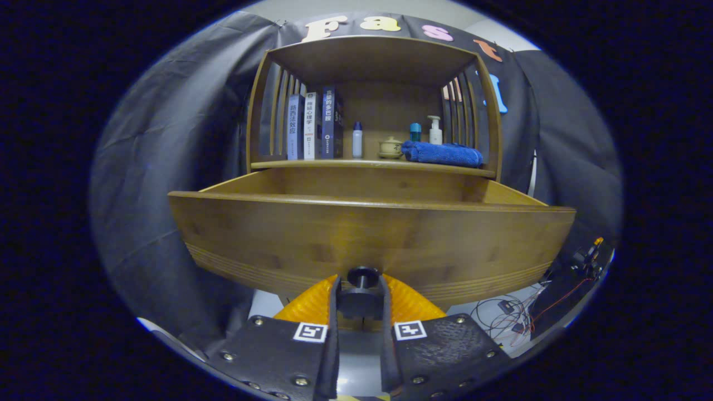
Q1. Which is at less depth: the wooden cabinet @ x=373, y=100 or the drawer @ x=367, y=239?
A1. The drawer, it seems.

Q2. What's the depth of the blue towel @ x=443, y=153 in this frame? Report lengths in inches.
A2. Depth: 13.9 inches.

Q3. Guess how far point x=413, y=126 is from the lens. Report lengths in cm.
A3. It's about 52.0 centimetres away.

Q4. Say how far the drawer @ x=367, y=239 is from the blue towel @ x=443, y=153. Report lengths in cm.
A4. Looks like 32.2 centimetres.

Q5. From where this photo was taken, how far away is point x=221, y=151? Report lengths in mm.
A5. I'd estimate 600 millimetres.

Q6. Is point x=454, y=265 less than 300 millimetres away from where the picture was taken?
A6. yes

